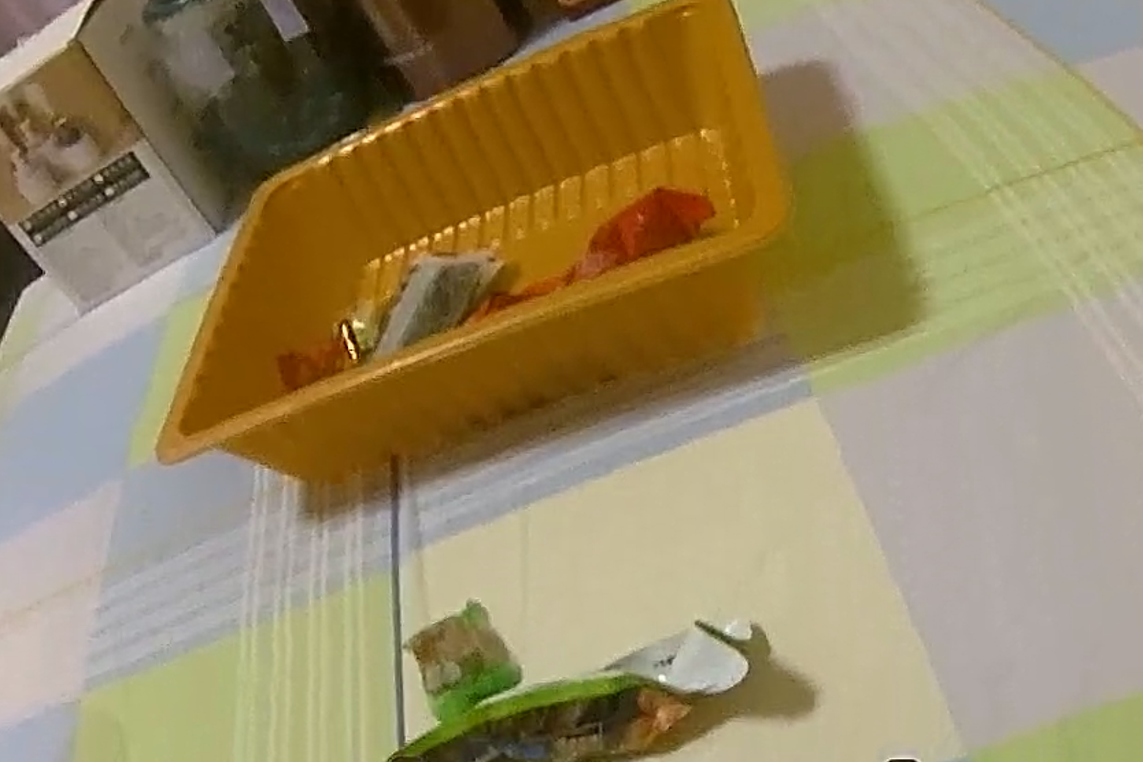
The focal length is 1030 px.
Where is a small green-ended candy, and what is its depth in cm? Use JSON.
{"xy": [459, 655], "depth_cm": 33.5}
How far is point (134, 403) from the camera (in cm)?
55.7
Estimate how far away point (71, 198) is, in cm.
59.6
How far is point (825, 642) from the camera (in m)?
0.302
